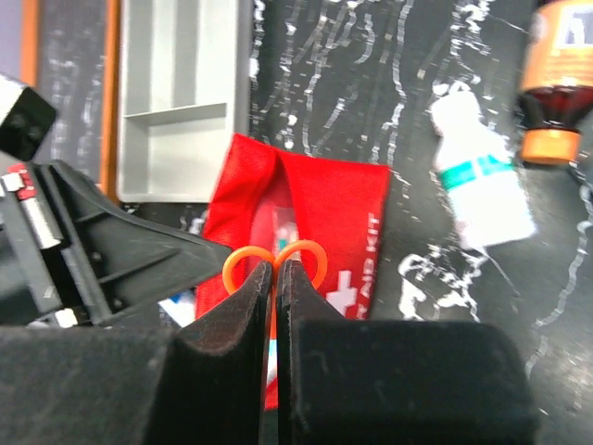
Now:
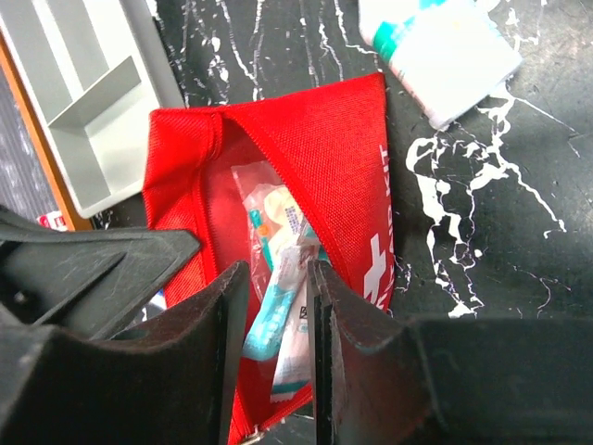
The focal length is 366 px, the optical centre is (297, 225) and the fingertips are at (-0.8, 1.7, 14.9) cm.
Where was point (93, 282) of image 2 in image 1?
[151, 263]
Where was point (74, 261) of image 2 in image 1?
[142, 243]
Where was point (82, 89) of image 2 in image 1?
[171, 104]
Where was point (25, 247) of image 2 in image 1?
[111, 219]
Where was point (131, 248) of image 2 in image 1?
[186, 248]
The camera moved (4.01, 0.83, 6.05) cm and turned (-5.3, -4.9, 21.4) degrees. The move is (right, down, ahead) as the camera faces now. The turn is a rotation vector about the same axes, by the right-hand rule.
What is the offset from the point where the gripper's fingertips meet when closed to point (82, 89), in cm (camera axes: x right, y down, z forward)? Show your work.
In image 1: (171, 104)
Lens distortion: small
Corrected for the turn = (171, 104) rotated by (5.3, 4.9, -21.4) degrees = (160, 120)
Shift in x = 160 - 82 = 78 px
Pixels from centre = 160 - 297 = -137 px
Depth = (focal length · move right - pixels from centre · move ahead) / shift = (366 · 4.01 - (-137) · 6.05) / 78 = (1467.66 - (-828.85)) / 78 = 2296.51 / 78 = 29.4 cm
Right of the camera ≈ -17.4 cm
Down from the camera ≈ -11.2 cm
From the fingertips = (right, down, depth) - fingertips = (-17.4, -11.2, 29.4) - (-0.8, 1.7, 14.9) = (-16.6, -12.9, 14.5) cm
Between the fingers? no
